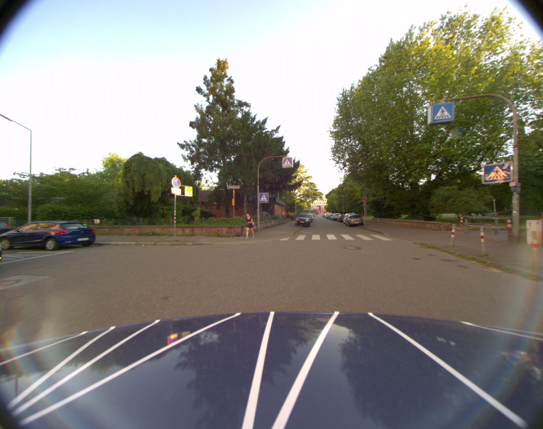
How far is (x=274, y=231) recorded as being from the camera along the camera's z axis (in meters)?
17.4

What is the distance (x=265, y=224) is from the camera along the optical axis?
1895 centimetres

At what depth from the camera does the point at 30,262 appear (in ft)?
23.9

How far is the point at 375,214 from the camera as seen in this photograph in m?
31.3

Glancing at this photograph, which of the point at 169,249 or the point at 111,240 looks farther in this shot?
the point at 111,240

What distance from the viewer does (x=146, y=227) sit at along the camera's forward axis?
1363cm

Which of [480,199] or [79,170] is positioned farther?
[79,170]

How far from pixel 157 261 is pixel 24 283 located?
3.05 metres

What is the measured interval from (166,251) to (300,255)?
20.9ft

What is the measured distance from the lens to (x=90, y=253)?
29.3ft

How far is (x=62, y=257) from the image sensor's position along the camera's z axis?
8.09 meters

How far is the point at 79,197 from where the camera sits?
18.1 metres

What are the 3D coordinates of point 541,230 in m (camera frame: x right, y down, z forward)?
(9.91, 0.53, 7.03)

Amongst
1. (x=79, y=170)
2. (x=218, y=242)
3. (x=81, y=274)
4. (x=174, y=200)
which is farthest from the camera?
(x=79, y=170)

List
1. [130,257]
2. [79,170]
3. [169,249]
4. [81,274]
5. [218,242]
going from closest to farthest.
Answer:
[81,274], [130,257], [169,249], [218,242], [79,170]

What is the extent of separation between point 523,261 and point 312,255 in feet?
20.5

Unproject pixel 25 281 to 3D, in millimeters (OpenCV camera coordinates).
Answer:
(-6805, 1772, 5257)

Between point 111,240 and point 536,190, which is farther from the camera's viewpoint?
point 536,190

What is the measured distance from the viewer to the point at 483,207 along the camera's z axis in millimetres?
12779

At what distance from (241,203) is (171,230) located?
924 centimetres

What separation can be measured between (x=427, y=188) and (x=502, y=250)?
13.4 m

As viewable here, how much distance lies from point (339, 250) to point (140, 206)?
50.0ft

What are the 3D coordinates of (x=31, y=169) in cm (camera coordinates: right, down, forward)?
(-1900, -370, 1500)
